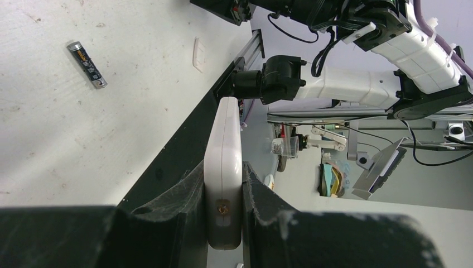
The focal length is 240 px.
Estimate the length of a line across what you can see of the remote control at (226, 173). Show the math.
Real span ≈ 1.5 cm
Opposite edges: (203, 173), (241, 173)
Span in pixels = 241 - 203 = 38 px
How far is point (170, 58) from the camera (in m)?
0.335
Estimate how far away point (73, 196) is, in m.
0.206
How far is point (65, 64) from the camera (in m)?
0.198
